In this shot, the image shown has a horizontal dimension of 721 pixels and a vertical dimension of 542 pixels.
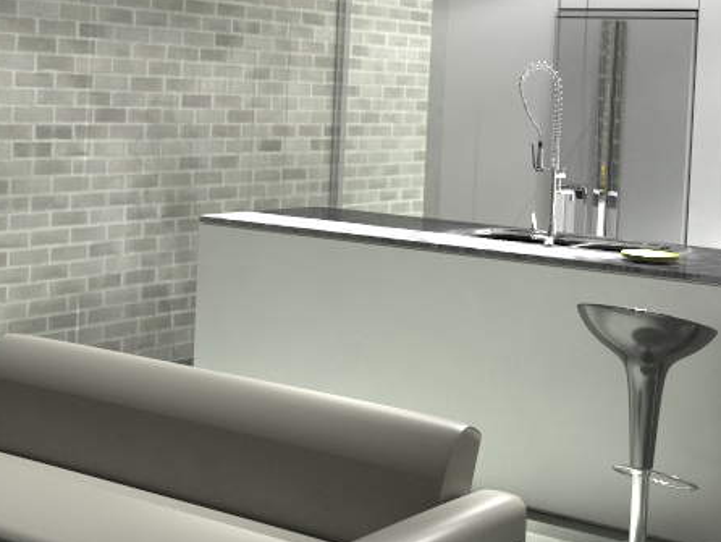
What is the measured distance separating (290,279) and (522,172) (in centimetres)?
195

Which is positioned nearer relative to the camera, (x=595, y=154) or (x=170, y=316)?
(x=595, y=154)

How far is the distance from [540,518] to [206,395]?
1.77 metres

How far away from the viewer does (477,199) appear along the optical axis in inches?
306

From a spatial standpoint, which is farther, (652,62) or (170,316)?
(170,316)

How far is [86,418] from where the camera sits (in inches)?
175

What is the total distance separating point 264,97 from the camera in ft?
27.7

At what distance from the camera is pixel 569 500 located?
548 centimetres

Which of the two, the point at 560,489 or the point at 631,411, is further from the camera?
the point at 560,489

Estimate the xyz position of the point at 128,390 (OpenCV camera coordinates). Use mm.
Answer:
(-709, 363, 4409)

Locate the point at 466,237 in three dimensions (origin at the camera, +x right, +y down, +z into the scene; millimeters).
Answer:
(439, -144, 5994)

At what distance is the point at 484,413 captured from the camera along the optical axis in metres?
5.66

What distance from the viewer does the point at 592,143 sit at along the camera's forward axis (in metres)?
7.32

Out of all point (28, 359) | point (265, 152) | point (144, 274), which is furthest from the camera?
point (265, 152)

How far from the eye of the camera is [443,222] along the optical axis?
6.59m

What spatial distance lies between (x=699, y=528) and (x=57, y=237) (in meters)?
3.54

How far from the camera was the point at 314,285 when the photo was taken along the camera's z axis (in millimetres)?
6075

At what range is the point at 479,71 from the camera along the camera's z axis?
25.3ft

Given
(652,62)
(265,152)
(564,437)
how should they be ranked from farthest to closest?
(265,152) → (652,62) → (564,437)

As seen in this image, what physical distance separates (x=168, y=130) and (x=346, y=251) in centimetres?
220

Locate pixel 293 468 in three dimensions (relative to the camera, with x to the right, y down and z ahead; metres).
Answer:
(-0.19, 0.54, 4.01)

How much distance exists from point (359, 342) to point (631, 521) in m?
1.52

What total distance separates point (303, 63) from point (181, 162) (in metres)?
1.24
